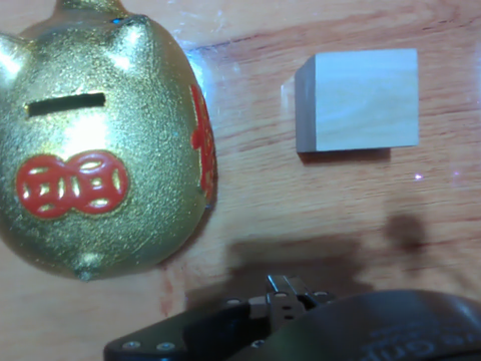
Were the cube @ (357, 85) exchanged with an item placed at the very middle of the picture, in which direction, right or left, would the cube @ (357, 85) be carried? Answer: Left
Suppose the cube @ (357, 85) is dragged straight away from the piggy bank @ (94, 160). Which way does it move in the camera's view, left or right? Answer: Right
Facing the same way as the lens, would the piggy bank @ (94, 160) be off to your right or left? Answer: Left
